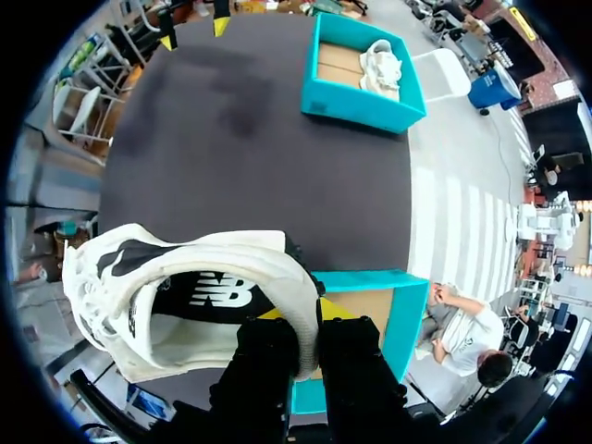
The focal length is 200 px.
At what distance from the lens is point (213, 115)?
1.339 feet

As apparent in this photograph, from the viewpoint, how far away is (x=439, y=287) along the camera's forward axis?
0.872 meters

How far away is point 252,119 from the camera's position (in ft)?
1.407

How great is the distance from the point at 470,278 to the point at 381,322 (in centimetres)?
197.5

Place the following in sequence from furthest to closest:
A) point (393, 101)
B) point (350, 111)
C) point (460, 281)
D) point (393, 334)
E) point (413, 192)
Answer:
1. point (460, 281)
2. point (413, 192)
3. point (393, 334)
4. point (350, 111)
5. point (393, 101)

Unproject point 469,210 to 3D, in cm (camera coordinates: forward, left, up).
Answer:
(156.9, -172.2, 18.5)

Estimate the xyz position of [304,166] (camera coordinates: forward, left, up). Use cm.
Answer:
(45.5, 1.1, 14.6)

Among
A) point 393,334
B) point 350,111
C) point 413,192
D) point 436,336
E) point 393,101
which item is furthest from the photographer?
point 413,192

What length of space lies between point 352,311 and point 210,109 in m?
0.667

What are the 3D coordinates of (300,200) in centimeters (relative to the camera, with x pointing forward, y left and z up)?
(45.5, 2.1, 6.4)

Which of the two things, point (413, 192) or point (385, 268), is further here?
point (413, 192)

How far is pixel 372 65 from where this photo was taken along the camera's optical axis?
40.7 centimetres

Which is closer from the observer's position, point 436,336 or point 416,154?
point 436,336

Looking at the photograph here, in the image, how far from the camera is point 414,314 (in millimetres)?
393

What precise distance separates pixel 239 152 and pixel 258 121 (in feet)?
0.315

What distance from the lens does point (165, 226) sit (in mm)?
394

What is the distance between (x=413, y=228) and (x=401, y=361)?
124.5cm

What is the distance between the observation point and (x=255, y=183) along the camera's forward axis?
43.5 centimetres

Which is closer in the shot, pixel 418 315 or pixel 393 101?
pixel 393 101

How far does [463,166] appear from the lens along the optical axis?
1563mm

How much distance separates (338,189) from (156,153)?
0.505m

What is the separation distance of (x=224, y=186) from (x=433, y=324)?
1.346 m

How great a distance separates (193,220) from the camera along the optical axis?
0.409m
